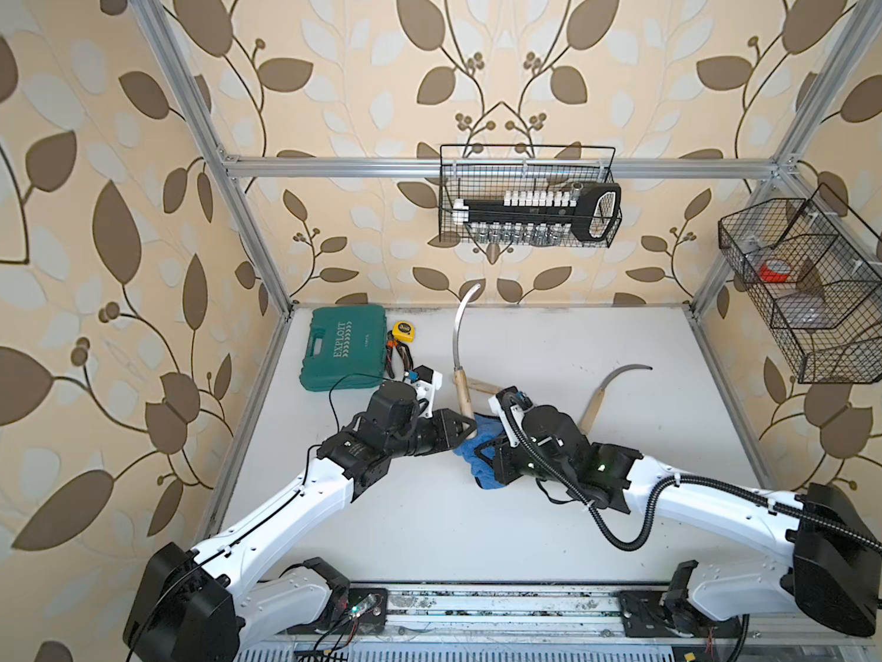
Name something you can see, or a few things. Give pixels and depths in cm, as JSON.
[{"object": "red item in basket", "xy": [766, 274], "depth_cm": 82.8}, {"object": "yellow tape measure", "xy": [403, 330], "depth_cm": 114.6}]
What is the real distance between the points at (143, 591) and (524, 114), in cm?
94.1
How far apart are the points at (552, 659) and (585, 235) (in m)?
0.776
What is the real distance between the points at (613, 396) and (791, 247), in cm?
46.9
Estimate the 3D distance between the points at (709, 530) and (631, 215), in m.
0.763
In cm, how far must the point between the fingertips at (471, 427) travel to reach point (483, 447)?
4.6
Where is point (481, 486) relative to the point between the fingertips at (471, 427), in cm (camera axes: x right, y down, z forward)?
1.9, 11.4, 2.3
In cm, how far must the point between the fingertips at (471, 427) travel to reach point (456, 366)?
11.8
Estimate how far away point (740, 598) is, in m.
0.554
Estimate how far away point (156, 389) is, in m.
0.780
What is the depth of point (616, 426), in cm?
98.4
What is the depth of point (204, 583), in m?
0.441
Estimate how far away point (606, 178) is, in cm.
92.8
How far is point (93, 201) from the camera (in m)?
0.646
